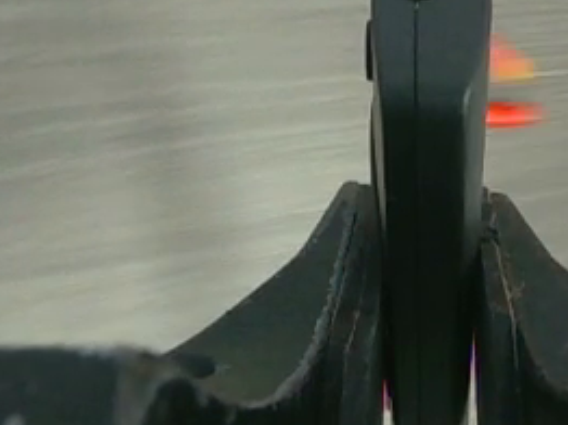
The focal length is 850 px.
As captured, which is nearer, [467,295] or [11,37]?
[467,295]

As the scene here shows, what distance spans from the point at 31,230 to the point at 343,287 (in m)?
0.211

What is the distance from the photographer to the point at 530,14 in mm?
345

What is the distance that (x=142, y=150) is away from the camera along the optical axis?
0.984 ft

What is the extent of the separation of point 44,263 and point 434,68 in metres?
0.227

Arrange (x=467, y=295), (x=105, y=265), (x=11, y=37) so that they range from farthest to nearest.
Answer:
(x=105, y=265)
(x=11, y=37)
(x=467, y=295)

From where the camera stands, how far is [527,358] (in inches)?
2.95

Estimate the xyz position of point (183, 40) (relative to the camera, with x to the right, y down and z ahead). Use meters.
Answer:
(-0.034, -0.059, 0.298)

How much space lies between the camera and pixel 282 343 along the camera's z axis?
8.4 cm

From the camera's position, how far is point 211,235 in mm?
313

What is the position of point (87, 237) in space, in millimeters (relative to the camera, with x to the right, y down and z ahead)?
(-63, 7, 299)

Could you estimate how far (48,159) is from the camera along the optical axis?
0.290 meters

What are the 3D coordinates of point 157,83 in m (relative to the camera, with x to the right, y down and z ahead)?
(-0.042, -0.044, 0.298)

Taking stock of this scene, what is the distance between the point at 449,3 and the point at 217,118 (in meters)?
0.219

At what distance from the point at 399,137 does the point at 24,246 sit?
0.724ft

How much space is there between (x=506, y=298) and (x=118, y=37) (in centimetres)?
22.4

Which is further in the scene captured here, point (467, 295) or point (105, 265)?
point (105, 265)

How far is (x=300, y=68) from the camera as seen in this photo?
0.314 m

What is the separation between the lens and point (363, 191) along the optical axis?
0.142m

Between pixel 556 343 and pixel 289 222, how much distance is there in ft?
0.803

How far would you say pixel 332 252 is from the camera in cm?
11.1

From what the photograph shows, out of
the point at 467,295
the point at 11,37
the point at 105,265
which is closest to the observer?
the point at 467,295
